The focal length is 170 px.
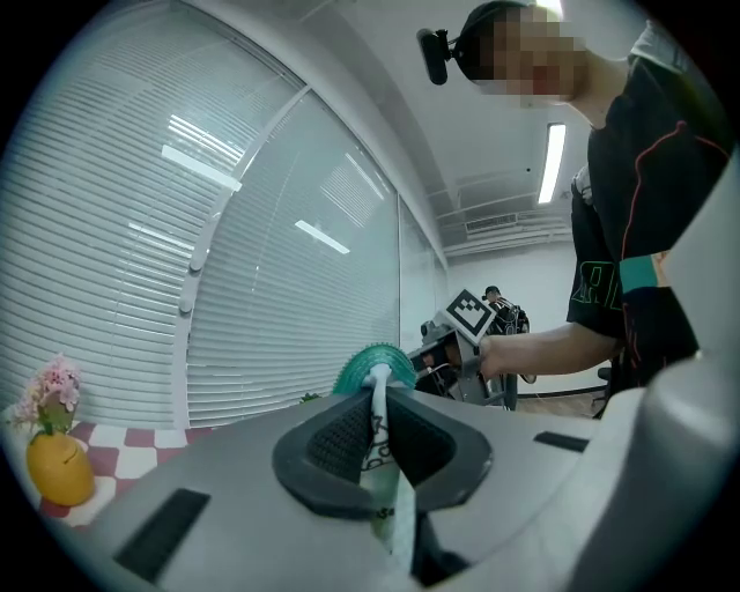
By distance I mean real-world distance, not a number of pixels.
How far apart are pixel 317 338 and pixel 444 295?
2.561 meters

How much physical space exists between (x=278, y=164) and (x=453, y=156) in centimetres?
239.0

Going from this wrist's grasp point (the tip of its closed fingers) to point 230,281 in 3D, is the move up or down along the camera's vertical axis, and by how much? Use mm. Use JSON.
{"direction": "up", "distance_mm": 99}

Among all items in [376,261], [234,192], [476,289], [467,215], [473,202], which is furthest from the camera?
[476,289]

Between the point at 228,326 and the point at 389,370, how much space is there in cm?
47.4

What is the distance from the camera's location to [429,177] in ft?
7.337

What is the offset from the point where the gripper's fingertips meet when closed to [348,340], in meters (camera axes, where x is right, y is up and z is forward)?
(-0.111, -0.135, 0.652)

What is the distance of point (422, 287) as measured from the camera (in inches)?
67.91

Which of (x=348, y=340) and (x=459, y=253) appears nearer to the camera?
(x=348, y=340)

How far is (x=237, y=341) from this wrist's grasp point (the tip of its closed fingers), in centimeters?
46.8

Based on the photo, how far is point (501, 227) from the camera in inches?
97.48

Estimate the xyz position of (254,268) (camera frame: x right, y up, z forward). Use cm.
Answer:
(-34.4, 8.7, 45.5)

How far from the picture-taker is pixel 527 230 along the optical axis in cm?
226.9

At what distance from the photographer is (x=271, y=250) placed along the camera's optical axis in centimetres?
50.2

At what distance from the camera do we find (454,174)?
81.72 inches

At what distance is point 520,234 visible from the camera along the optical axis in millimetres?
2343

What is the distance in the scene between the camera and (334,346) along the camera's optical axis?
0.689 m

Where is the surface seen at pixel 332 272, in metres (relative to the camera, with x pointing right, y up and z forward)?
(-0.166, 0.110, 0.721)

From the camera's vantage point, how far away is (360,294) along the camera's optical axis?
865 mm

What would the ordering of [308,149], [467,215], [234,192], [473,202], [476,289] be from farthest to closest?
1. [476,289]
2. [467,215]
3. [473,202]
4. [308,149]
5. [234,192]

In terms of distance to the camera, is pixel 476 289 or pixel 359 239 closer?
pixel 359 239

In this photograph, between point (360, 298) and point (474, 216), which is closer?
point (360, 298)

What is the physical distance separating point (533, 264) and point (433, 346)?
12.641 feet

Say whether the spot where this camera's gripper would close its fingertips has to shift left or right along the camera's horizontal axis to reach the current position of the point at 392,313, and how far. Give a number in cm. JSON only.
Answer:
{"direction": "right", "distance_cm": 12.6}

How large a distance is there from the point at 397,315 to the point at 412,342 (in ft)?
1.085

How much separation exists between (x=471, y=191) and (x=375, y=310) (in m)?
2.715

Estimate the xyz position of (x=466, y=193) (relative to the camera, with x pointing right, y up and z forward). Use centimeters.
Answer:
(152.2, 168.8, 235.9)
